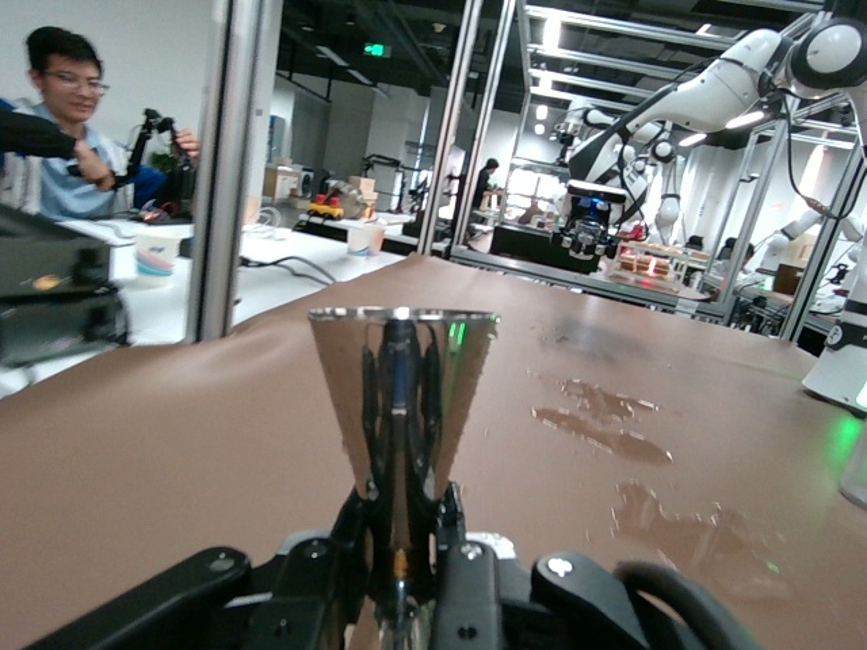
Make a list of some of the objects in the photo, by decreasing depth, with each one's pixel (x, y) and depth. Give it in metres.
- white paper cup: [365, 240]; 1.486 m
- white paper cup: [156, 251]; 0.847 m
- water puddle: [604, 406]; 0.701 m
- water puddle: [625, 443]; 0.598 m
- black electronic box: [33, 331]; 0.509 m
- black electronic box: [39, 256]; 0.502 m
- water puddle: [721, 546]; 0.430 m

